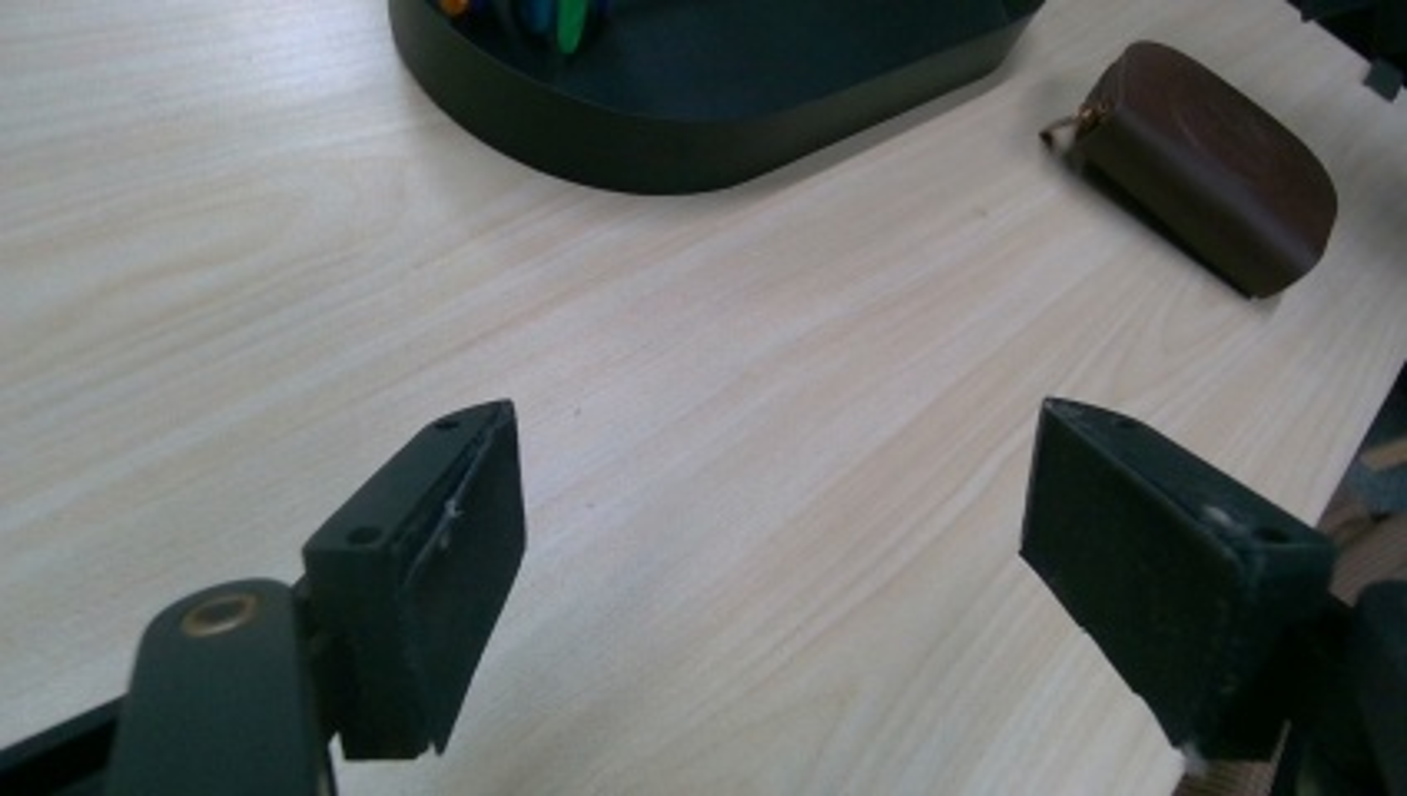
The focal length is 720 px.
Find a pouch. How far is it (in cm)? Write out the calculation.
Pixel: (1212, 157)
Edges: (1098, 80), (1320, 254)
Span in the image = √((1320 − 1098)² + (254 − 80)²) = 282 px
Physical span ≈ 10.6 cm
Distance from the camera = focal length × physical span ÷ span in the image = 720 × 10.6 ÷ 282 = 27.1 cm
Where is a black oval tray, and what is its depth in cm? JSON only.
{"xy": [698, 140], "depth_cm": 20.8}
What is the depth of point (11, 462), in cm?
14.2
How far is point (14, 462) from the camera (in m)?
0.14
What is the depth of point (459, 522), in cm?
7.9
